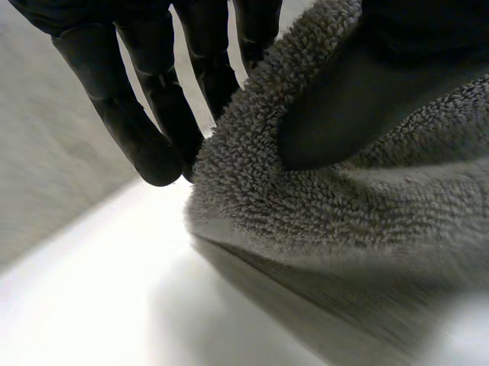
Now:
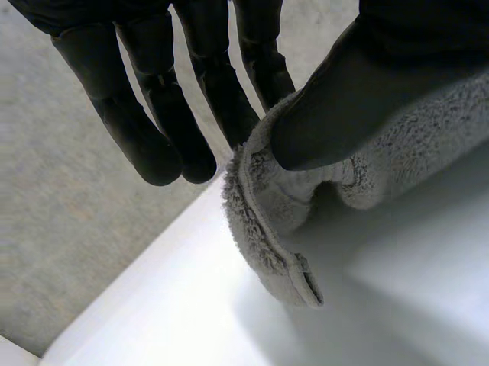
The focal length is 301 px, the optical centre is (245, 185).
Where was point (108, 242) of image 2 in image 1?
out of view
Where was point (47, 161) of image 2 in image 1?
out of view
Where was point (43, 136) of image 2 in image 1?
out of view
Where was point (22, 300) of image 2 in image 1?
out of view
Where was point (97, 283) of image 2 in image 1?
out of view
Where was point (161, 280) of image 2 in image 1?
out of view
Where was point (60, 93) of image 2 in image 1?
out of view
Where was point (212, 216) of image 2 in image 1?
[34, 287]
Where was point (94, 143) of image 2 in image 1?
out of view
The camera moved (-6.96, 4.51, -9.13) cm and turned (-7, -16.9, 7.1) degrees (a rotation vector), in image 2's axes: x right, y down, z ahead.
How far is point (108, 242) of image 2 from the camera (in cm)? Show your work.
In image 1: out of view, so can't triangulate
Estimated depth ≈ 62.7 cm
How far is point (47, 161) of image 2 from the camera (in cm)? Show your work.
In image 1: out of view, so can't triangulate
Estimated depth ≈ 57.1 cm
